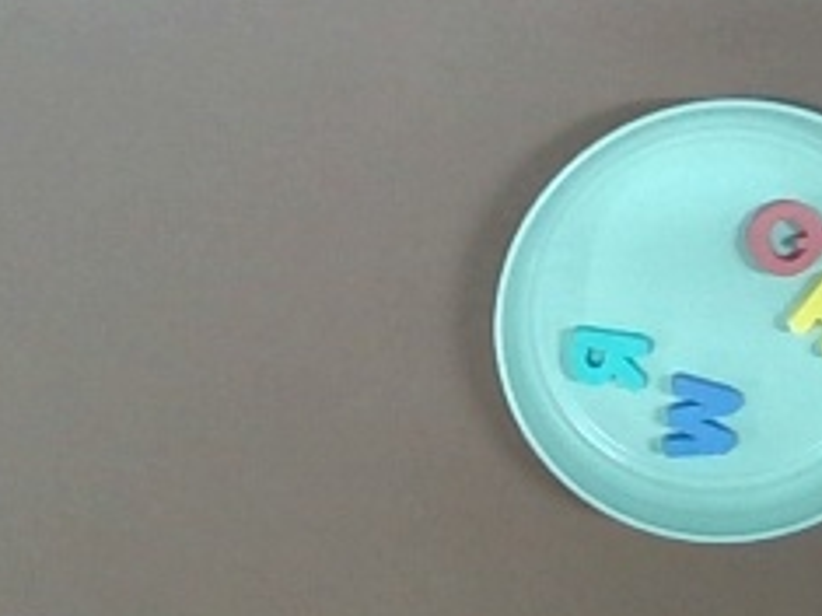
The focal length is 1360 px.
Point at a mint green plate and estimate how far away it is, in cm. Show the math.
Pixel: (673, 386)
Edges: (727, 99), (727, 540)
Apparent size = 540 - 99 = 441 px
Actual size ≈ 19.7 cm
Distance = focal length * actual size / apparent size = 1360 * 19.7 / 441 = 60.8 cm
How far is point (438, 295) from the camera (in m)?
0.604
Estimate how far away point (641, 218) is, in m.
0.594
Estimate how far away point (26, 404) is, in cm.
61.4
